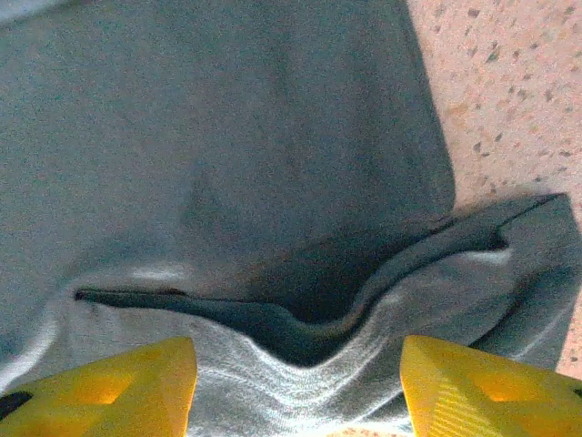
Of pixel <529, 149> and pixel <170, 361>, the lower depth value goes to pixel <170, 361>.
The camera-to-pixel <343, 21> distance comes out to 4.8 inches.
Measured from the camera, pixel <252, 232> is 5.4 inches away.
